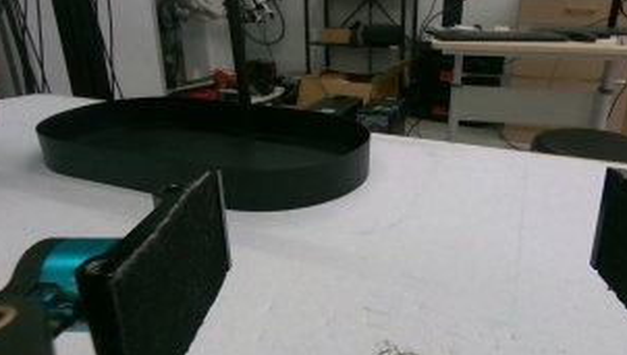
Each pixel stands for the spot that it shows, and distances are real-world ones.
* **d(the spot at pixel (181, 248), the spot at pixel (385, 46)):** 122.8 inches
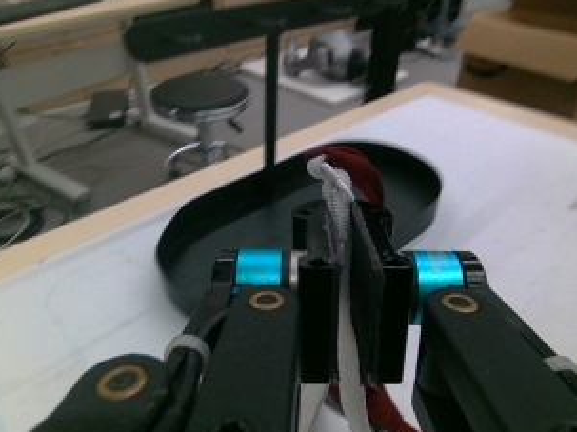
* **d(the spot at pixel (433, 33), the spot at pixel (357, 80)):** 52.9 inches
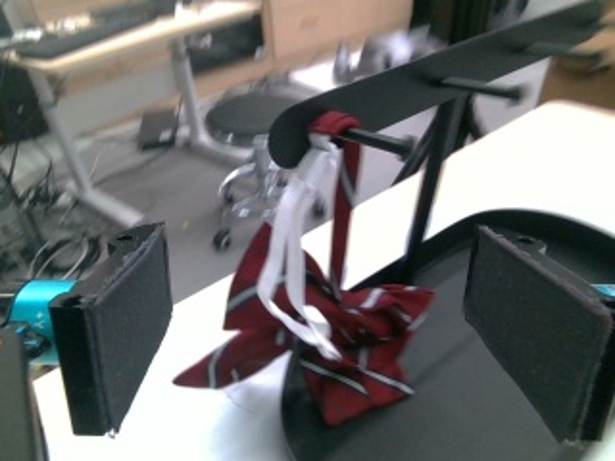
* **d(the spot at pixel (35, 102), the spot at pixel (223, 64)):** 42.7 inches
